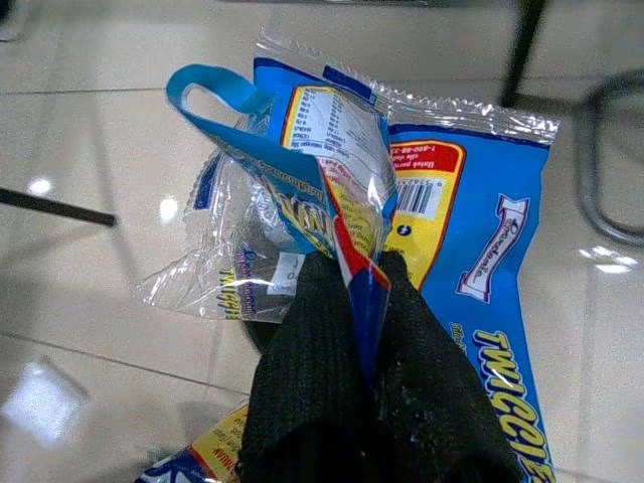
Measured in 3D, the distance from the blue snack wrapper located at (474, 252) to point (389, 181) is 33 millimetres.
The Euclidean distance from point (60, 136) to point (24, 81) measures 196 millimetres.
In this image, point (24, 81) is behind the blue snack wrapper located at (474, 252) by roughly 824 millimetres.
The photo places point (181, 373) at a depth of 715 millimetres.
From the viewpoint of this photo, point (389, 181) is 121 millimetres away.
